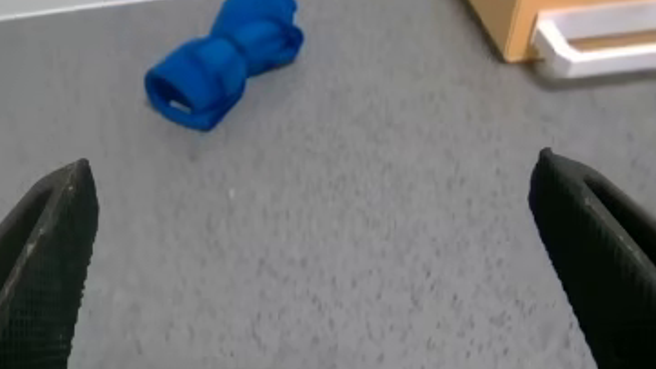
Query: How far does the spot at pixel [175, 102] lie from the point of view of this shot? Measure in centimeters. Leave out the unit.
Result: 51.8
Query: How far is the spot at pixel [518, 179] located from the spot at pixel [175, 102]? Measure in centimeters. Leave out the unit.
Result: 29.5
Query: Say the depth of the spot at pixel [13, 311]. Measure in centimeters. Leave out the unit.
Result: 7.9
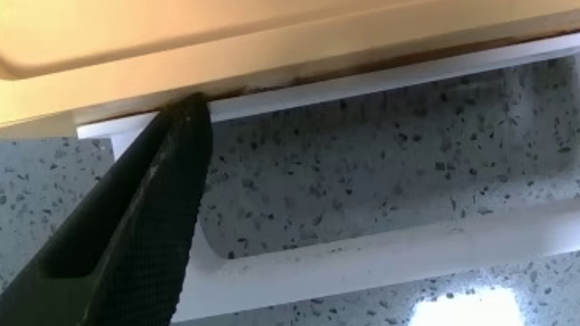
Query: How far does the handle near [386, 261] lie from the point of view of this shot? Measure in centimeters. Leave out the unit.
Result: 13.3
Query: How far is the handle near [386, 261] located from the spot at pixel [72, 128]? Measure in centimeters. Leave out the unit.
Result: 8.2
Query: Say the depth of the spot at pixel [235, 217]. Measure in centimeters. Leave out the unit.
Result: 17.9
